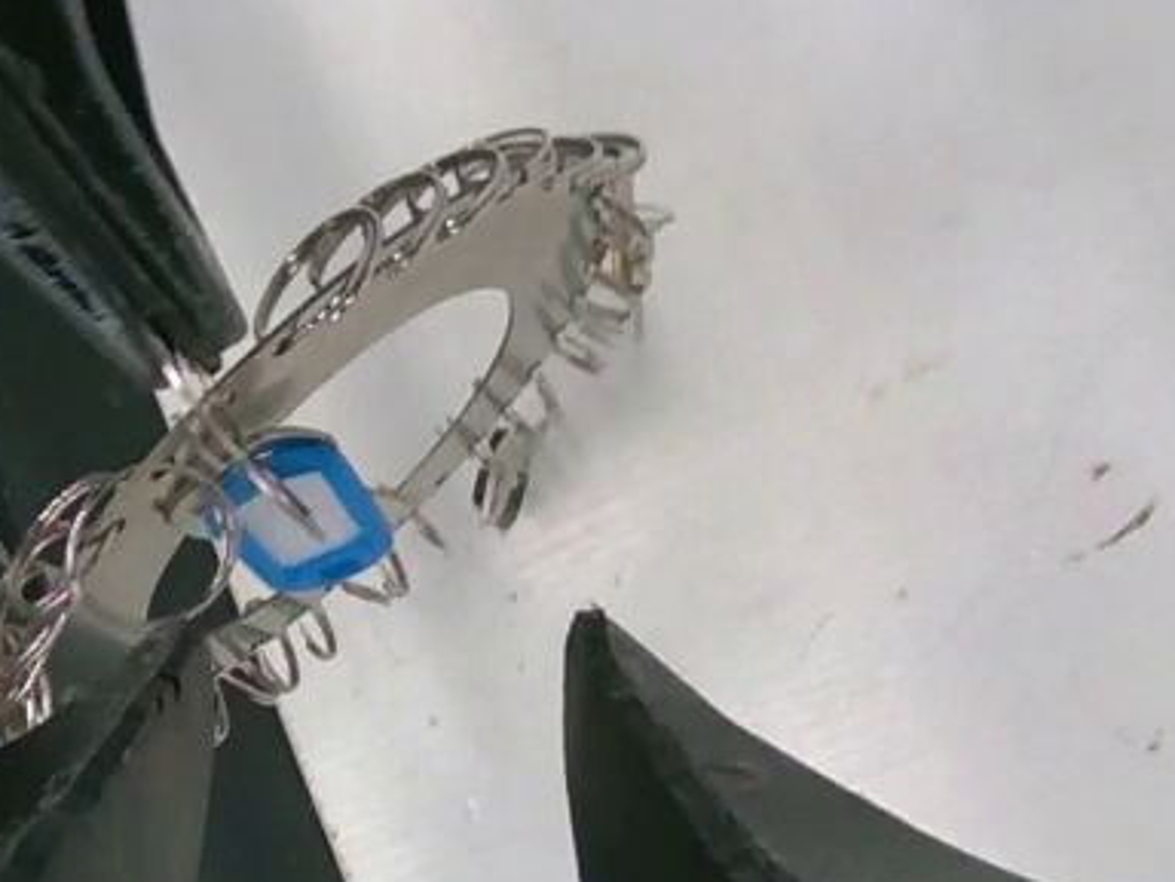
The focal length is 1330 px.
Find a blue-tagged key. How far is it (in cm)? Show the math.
Location: (316, 534)
Endpoints: (240, 559), (362, 478)
Apparent size = sqrt((362 - 240)**2 + (559 - 478)**2) = 146 px
True size ~ 2.2 cm
Distance = focal length * true size / apparent size = 1330 * 2.2 / 146 = 20.0 cm
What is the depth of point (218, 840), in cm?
38.5
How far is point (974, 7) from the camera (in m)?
0.370
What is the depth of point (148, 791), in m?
0.108
